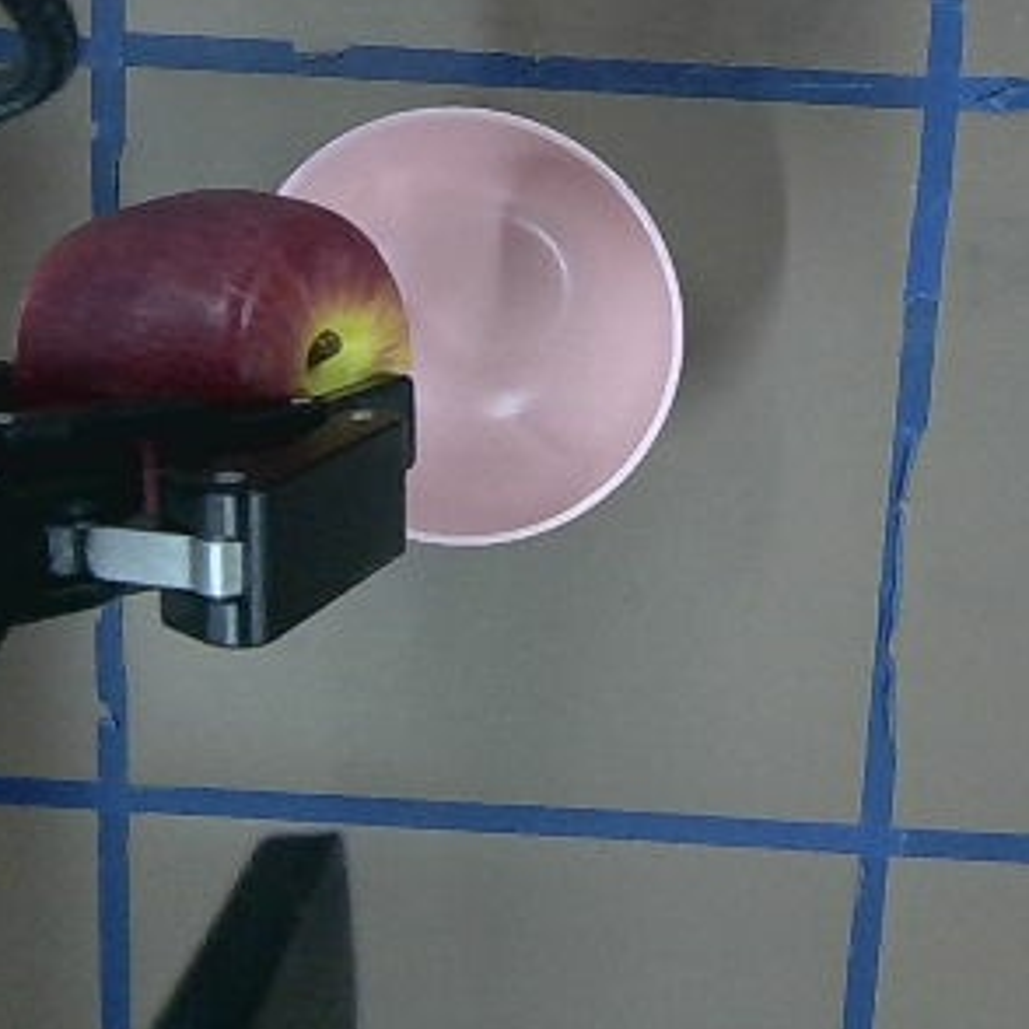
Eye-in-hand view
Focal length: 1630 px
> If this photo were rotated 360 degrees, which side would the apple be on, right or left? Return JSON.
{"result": "left"}
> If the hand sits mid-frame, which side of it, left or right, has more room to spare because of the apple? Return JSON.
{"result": "right"}
